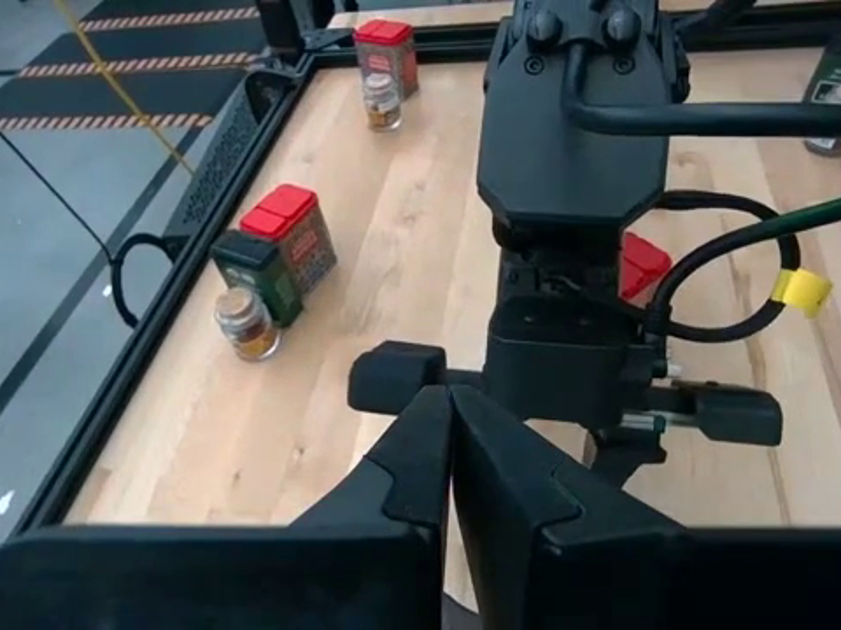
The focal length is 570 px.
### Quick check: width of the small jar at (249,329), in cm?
3.8 cm

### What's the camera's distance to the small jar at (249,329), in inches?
18.4 in

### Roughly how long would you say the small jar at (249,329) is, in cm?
6.4 cm

